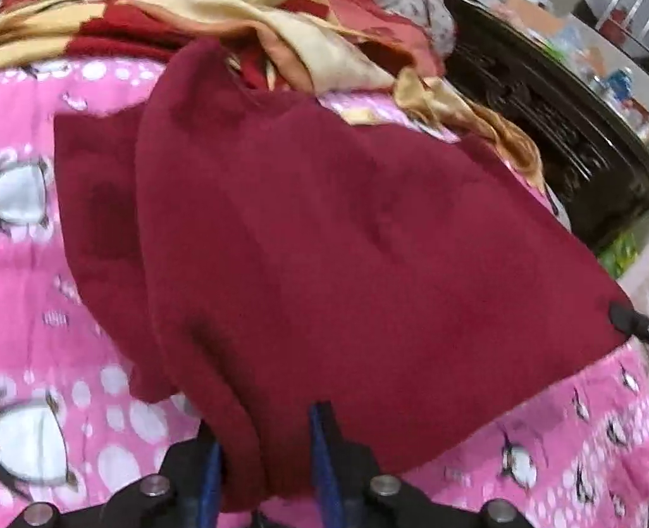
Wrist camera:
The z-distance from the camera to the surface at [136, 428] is 151 mm.
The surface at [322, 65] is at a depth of 319 mm.
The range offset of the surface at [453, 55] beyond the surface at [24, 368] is 1088 mm.
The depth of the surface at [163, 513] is 62 mm.
